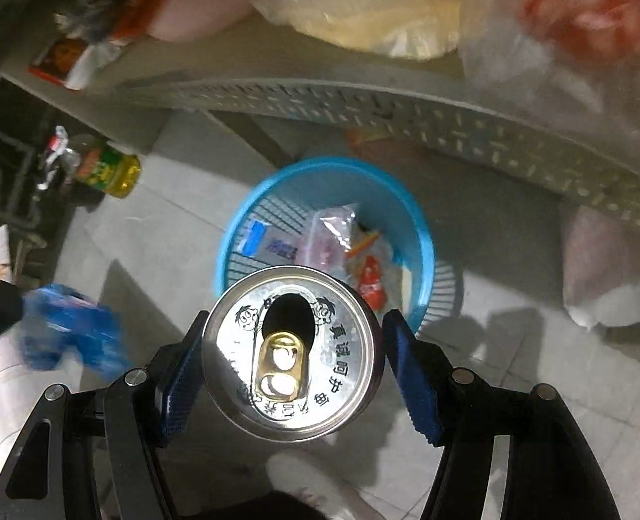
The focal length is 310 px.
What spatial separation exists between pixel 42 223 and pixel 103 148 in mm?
738

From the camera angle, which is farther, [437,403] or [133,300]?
[133,300]

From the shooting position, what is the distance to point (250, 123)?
0.50 m

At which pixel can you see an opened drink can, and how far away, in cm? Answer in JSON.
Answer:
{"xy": [290, 351], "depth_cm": 8.7}

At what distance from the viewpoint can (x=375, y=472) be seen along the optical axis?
408mm

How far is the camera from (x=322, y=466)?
42.4cm

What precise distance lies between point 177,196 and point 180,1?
64.7 cm

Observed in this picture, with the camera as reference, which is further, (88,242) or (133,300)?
(88,242)

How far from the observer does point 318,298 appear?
92 millimetres

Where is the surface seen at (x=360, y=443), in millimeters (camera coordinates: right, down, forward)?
(71, 303, 432)

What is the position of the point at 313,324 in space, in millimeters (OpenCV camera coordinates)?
(-2, 19, 89)

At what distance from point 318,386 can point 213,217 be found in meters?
0.69

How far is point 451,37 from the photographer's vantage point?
0.421ft

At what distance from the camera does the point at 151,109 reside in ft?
2.81

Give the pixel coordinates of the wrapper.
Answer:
(67, 336)

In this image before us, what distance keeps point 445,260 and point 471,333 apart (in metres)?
0.12

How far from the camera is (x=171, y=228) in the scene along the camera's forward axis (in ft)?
2.52

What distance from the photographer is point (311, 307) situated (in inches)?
3.61

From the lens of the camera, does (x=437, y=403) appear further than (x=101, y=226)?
No
